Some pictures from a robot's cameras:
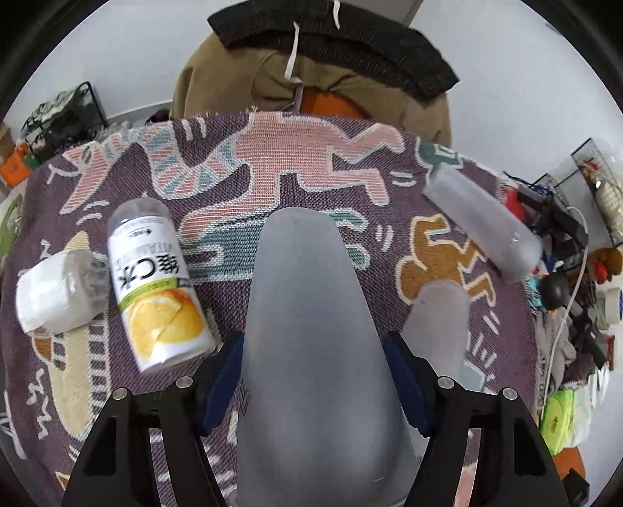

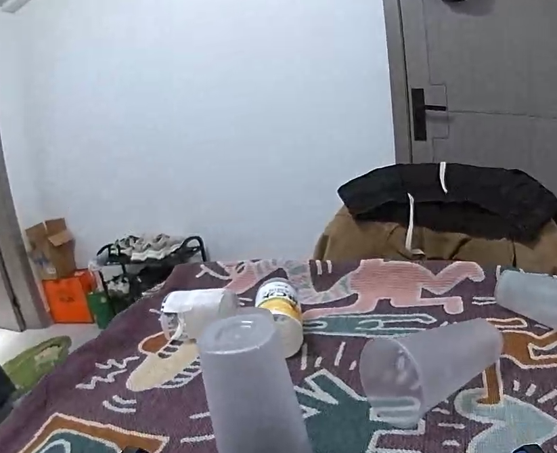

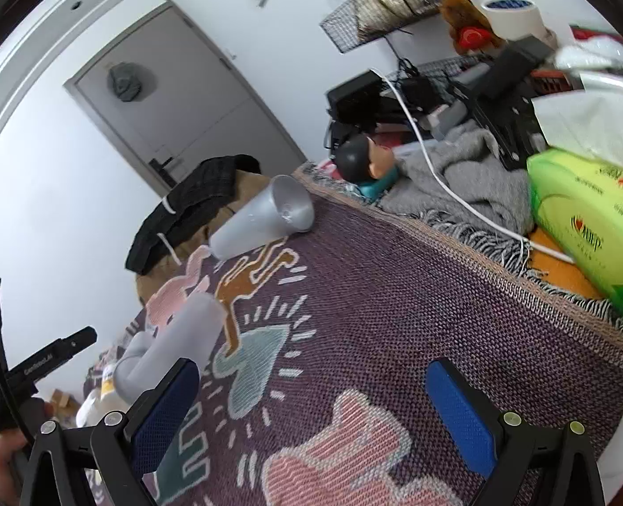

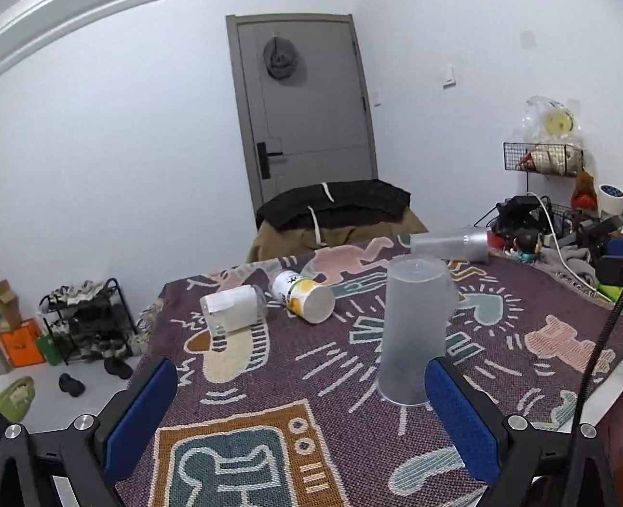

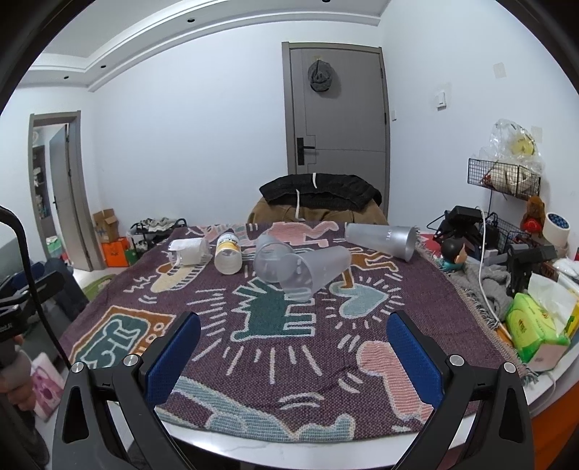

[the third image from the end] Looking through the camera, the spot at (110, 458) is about 0.040 metres away.
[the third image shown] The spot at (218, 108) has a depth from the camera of 1.503 metres.
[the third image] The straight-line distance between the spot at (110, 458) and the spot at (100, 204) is 1.909 metres.
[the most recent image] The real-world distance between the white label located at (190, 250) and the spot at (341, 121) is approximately 1.676 metres.
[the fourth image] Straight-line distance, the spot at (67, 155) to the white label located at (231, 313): 1.902 metres.
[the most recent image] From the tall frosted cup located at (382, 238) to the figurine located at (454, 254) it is 0.188 metres.
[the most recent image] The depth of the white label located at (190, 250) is 0.519 metres.
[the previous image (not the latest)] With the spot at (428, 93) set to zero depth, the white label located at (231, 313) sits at -0.824 metres.
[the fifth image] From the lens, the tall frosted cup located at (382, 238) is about 0.525 metres away.
